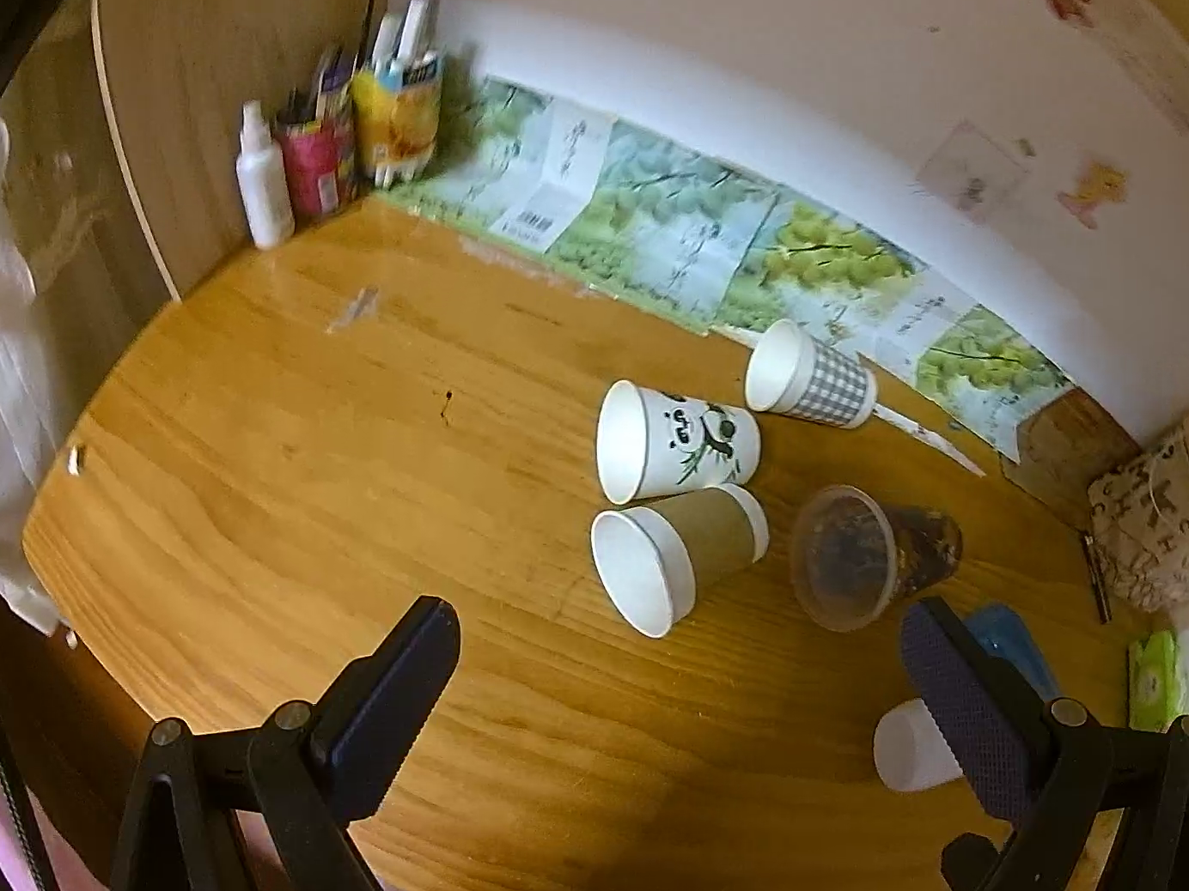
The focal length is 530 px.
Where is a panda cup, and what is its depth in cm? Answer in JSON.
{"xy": [674, 443], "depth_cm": 29.4}
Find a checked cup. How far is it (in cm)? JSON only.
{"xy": [807, 378], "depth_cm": 36.2}
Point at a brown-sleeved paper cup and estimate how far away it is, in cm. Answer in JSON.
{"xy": [674, 554], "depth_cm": 25.9}
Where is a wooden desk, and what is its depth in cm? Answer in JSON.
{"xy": [288, 494], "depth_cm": 26.2}
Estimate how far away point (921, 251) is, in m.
0.410
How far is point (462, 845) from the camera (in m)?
0.206
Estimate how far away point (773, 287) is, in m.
0.489
